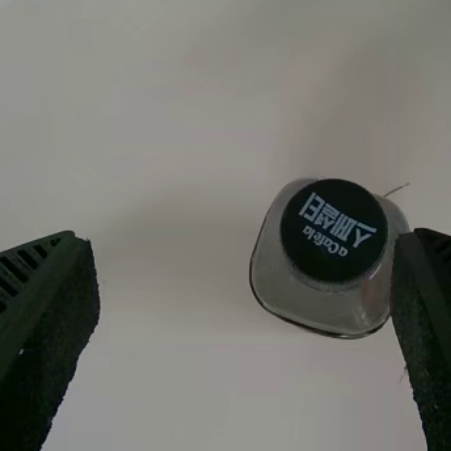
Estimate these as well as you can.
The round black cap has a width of 3.8 centimetres.
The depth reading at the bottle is 17.7 centimetres.
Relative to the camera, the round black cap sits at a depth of 18.0 centimetres.
